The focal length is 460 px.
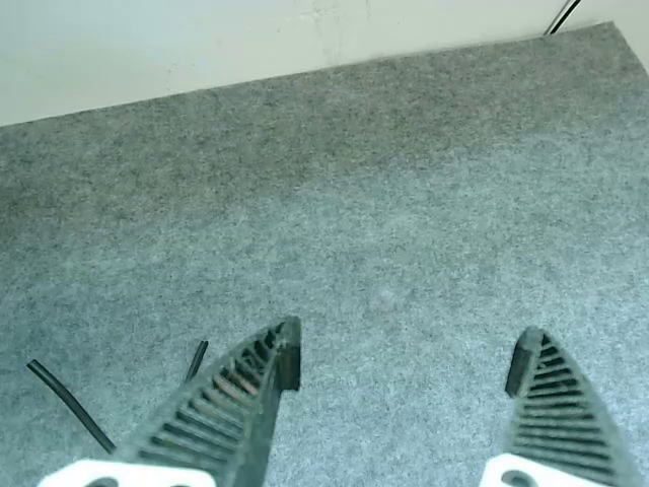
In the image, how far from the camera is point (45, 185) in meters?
0.332

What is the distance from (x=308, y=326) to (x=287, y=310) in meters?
0.018

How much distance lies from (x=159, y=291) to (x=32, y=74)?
17.8 centimetres

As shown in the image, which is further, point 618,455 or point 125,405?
point 125,405

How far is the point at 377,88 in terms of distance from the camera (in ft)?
1.280

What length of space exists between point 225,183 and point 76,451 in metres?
0.196

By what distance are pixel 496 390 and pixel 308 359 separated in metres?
0.124

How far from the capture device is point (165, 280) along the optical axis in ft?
1.021

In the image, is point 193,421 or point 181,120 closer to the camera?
point 193,421

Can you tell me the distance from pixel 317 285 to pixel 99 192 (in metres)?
0.173

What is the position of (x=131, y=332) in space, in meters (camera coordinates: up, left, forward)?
(-0.057, 0.134, 0.296)

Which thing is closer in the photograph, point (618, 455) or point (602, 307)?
point (618, 455)

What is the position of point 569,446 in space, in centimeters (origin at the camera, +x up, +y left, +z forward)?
(-3.7, -4.2, 8.4)

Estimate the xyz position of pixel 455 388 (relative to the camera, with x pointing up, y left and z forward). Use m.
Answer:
(-0.094, -0.076, 0.298)

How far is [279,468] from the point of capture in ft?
0.892

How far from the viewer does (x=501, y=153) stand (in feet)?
1.225

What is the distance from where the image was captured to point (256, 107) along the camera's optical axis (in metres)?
0.374

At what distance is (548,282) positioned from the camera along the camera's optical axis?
33.2cm

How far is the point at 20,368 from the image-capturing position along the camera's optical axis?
0.282 m

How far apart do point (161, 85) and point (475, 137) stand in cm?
25.5

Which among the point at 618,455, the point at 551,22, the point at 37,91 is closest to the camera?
the point at 618,455

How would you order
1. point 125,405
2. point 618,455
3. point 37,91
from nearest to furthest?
point 618,455
point 125,405
point 37,91

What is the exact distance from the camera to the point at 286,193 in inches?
13.58
